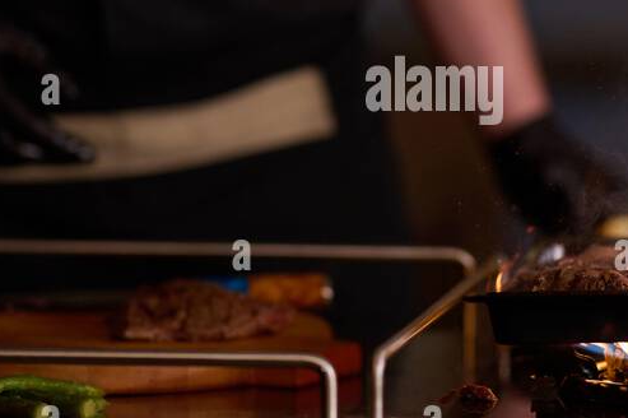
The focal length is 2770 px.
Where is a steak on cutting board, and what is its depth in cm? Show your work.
Position in the image: (198, 314)
Edges: (119, 314), (294, 314)
Apparent span = 294 - 119 = 175 px
True span: about 13.6 cm
Depth = focal length * true span / apparent span = 2770 * 13.6 / 175 = 215.3 cm
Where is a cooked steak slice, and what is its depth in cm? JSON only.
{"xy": [609, 278], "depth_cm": 191.8}
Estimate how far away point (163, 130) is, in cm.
275.4
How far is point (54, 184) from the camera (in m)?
2.74
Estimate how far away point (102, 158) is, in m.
2.75
